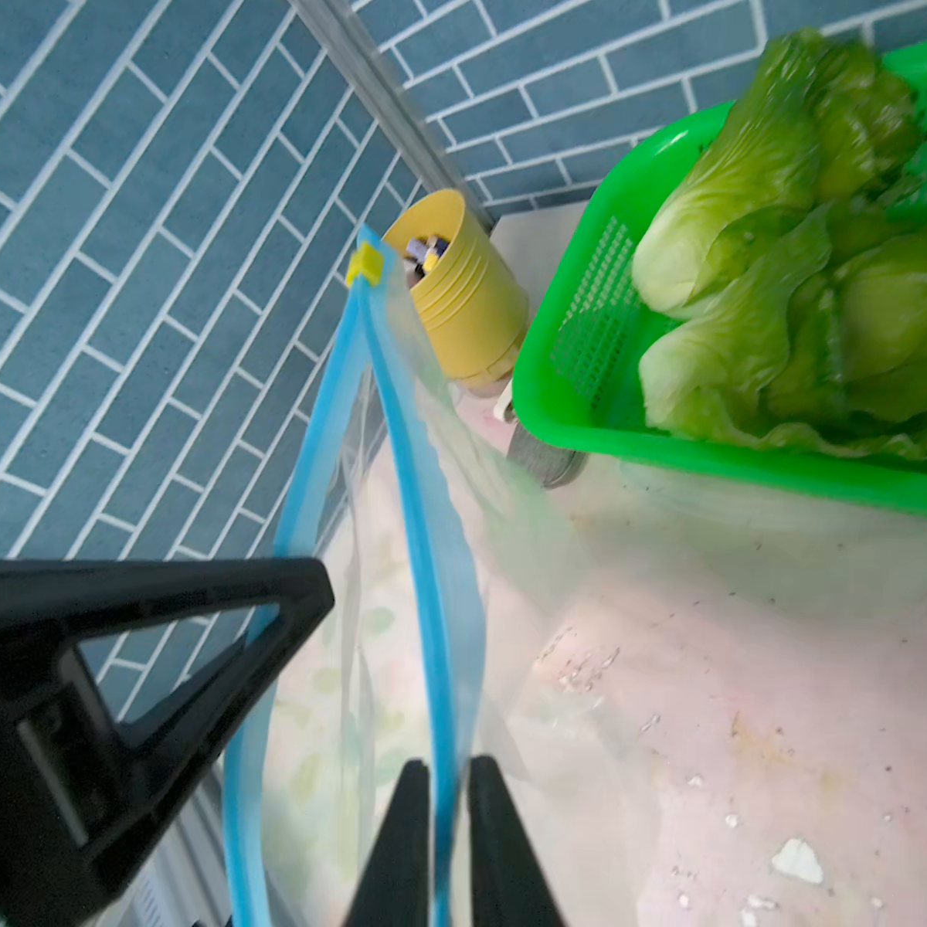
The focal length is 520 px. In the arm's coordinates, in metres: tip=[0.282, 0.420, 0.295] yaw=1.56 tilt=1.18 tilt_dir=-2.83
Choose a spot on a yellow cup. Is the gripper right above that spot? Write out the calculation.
Yellow cup: at (466, 294)
Spot straight below the gripper: (438, 778)
Error right in the image ≈ -0.086 m (as if seen from straight overhead; perspective puts the point's pixel right of the landing spot)
Error up in the image ≈ 0.359 m
Image right, in the arm's axes = (cos(yaw), sin(yaw)) = (cos(1.56), sin(1.56)) = (0.011, 1.000)
Image up, in the arm's axes = (-sin(yaw), cos(yaw)) = (-1.000, 0.011)
Move = error right · image right + error up · image up = -0.086 · (0.011, 1.000) + 0.359 · (-1.000, 0.011) = (-0.360, -0.082) m
Target = tip + move = (0.282, 0.420) + (-0.360, -0.082) = (-0.078, 0.338) m
Length of the move = √((-0.360)² + (-0.082)²) = 0.369 m
Lined up (within 0.02 m)? 0.369 ≥ 0.02, so no
